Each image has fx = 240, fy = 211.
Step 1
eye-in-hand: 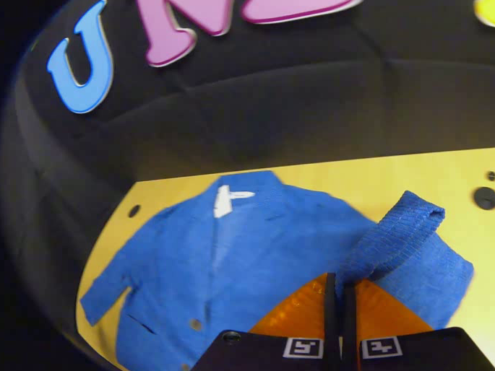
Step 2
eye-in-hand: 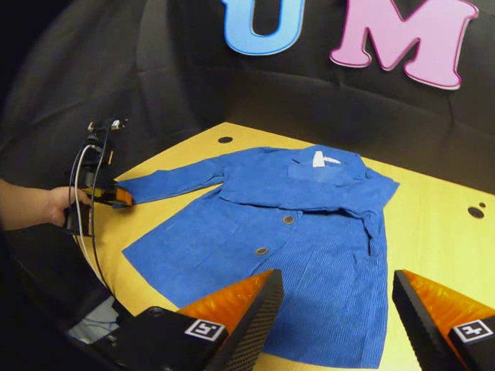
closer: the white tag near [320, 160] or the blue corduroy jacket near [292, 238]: blue corduroy jacket
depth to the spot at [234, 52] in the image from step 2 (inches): 27.4
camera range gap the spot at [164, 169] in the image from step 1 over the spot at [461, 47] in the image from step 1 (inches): 19.9
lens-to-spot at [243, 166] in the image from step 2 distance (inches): 25.8
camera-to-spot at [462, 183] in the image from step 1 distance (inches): 9.9
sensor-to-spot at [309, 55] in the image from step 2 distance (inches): 21.9
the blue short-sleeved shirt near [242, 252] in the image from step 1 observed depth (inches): 13.5
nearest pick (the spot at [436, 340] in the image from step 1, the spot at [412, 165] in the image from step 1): spot at [436, 340] in the image from step 1
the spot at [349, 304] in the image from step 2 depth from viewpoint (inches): 11.3
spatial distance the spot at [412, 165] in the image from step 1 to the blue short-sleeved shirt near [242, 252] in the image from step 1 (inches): 13.5
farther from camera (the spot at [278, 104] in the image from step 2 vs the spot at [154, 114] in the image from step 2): spot at [154, 114] in the image from step 2
